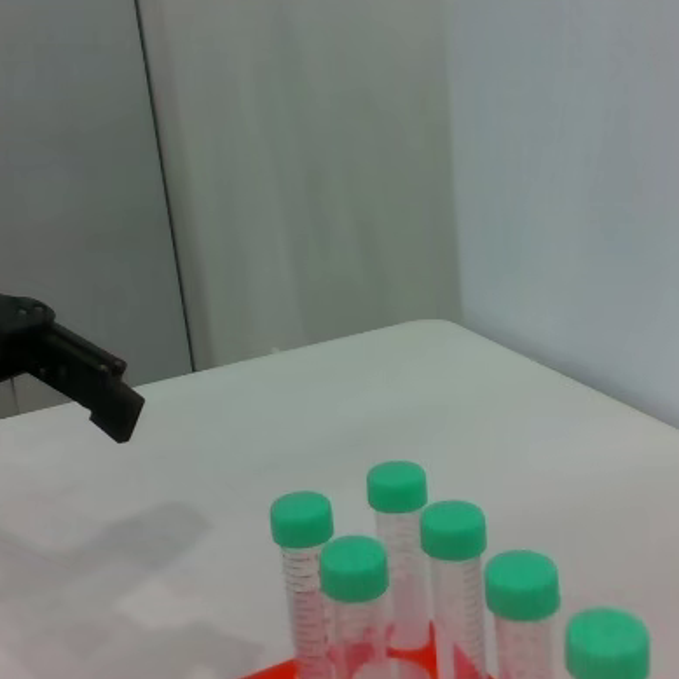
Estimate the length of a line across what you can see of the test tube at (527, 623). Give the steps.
True size ≈ 1.8 cm
Edge pixels: (494, 623), (552, 623)
Apparent size = 552 - 494 = 58 px
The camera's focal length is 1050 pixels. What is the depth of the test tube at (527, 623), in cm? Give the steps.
Distance = focal length · true size / apparent size = 1050 · 1.8 / 58 = 32.6 cm
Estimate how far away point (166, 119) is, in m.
1.94
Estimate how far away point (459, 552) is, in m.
0.37
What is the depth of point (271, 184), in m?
1.60
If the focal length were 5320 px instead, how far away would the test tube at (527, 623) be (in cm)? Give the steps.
Distance = focal length · true size / apparent size = 5320 · 1.8 / 58 = 165.1 cm
